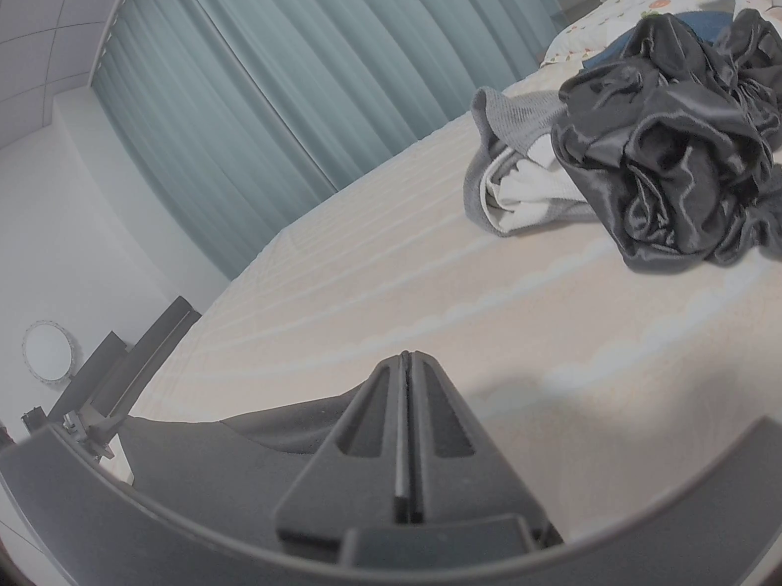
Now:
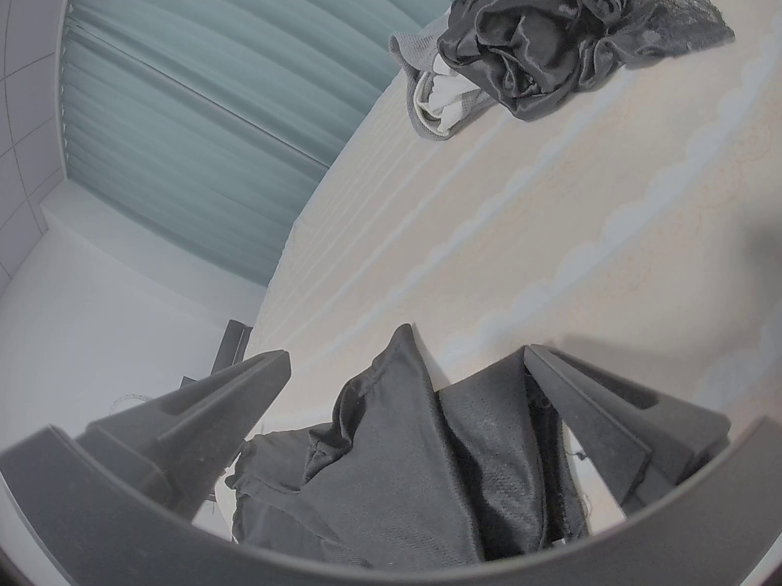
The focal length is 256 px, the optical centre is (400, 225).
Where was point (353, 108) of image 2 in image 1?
[383, 143]
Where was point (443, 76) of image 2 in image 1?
[537, 165]
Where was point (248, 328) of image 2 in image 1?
[195, 311]
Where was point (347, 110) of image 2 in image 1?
[377, 143]
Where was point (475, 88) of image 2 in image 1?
[577, 199]
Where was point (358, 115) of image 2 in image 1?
[386, 152]
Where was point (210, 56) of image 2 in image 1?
[270, 36]
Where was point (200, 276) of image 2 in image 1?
[170, 241]
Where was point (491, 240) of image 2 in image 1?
[559, 433]
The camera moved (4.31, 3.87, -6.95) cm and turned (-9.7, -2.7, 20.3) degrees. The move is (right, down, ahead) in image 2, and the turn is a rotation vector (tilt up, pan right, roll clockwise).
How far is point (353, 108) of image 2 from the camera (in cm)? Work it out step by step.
Same point in image 1: (383, 143)
Lens distortion: too large to triangulate
Estimated depth ≈ 134.8 cm
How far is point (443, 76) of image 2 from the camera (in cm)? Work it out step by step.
Same point in image 1: (537, 165)
Lens distortion: too large to triangulate
Estimated depth ≈ 23.9 cm
